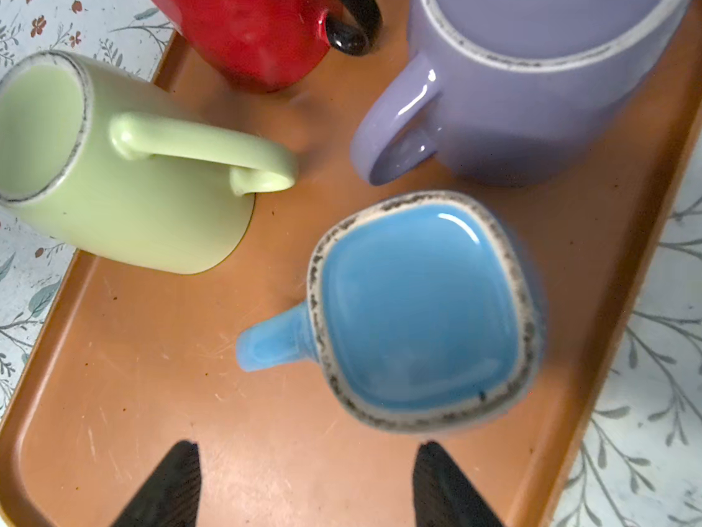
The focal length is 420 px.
> A tight bounding box around the green mug near <120, 184> must grow to also include the blue mug near <423, 307>. Which side edge has to be pushed outward, the right or left one? Format: JSON
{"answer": "right"}
> Rotate this picture by 180°. Which side is the blue mug near <423, 307> on relative to the green mug near <120, 184>, left or right? Format: JSON
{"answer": "left"}
> If a level laser beam moves upward across the image from its bottom, which of the green mug near <120, 184> or the blue mug near <423, 307> does it cross first? Format: JSON
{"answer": "the blue mug"}
